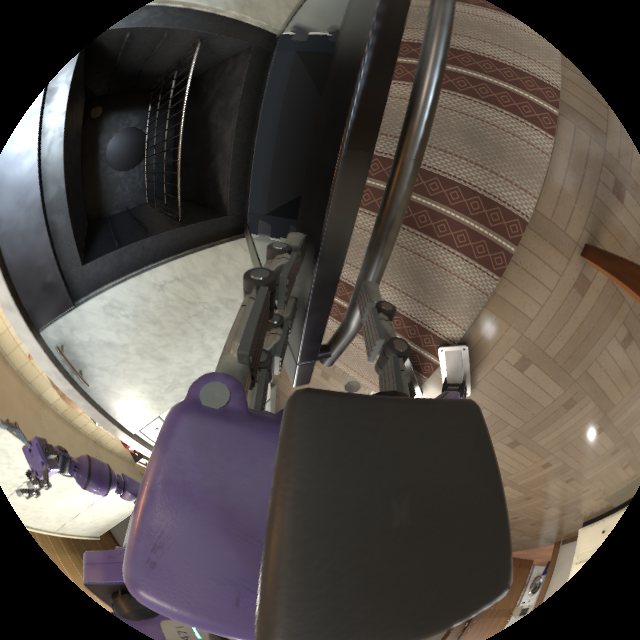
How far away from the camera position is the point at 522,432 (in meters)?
0.49

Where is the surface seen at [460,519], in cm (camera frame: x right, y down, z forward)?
(1.6, 2.2, 1.3)

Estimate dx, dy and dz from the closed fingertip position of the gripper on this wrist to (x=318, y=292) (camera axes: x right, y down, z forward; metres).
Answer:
(-0.008, -0.004, 0.000)

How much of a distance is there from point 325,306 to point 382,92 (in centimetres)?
15.4

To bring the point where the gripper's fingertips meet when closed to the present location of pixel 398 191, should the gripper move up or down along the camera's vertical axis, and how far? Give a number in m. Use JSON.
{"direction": "up", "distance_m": 0.080}

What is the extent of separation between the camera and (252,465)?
0.107 ft

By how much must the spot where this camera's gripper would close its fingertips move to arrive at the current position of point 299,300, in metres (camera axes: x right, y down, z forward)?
(-0.024, -0.001, 0.021)

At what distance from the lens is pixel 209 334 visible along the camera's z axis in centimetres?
61.9

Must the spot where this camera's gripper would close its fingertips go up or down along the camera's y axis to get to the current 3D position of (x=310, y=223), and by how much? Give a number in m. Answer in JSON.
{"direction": "up", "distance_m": 0.050}

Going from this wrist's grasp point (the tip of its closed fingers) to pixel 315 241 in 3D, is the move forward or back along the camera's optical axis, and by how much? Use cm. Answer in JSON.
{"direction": "back", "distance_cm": 2.1}

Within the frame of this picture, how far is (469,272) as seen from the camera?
461mm

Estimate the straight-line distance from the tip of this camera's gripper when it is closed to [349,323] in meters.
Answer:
0.07

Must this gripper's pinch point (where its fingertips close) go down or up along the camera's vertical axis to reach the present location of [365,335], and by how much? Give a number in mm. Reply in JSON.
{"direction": "down", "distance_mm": 25}

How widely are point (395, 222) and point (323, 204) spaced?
0.07 metres

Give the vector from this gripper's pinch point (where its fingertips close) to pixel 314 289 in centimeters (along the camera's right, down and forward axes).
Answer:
(-1.1, -0.6, -0.3)

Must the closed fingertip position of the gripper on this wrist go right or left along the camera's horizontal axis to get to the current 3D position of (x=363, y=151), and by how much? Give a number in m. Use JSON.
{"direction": "right", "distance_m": 0.017}

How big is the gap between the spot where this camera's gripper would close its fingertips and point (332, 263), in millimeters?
26

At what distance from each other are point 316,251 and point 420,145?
112mm

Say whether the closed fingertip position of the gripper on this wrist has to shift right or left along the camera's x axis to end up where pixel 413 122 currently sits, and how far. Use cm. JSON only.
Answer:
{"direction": "right", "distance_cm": 5.8}

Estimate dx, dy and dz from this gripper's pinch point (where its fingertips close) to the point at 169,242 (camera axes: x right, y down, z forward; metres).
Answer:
(-0.343, -0.158, 0.229)
